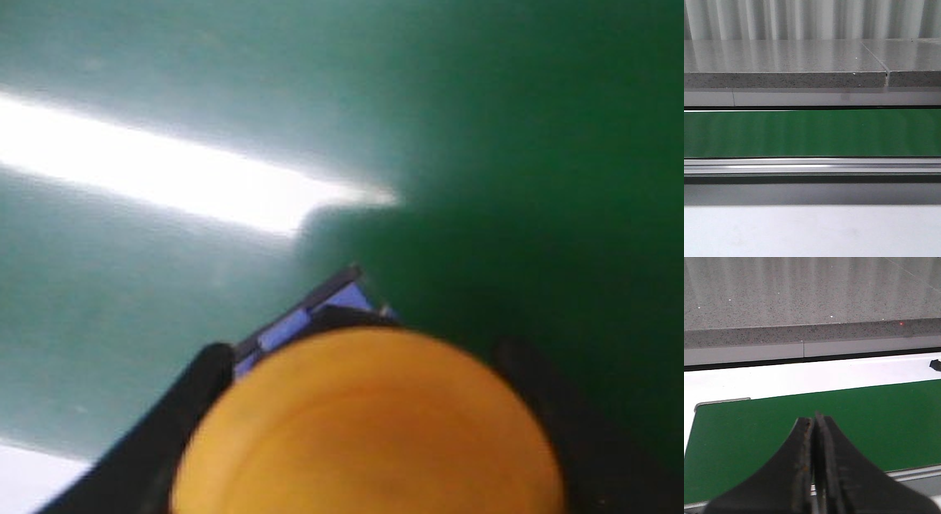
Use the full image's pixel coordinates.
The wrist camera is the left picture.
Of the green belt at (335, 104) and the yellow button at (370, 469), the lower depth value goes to the yellow button.
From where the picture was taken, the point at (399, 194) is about 0.201 m away.
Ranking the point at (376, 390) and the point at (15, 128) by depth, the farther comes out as the point at (15, 128).
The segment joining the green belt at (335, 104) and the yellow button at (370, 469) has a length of 0.137 m.
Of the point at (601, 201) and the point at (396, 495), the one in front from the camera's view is the point at (396, 495).
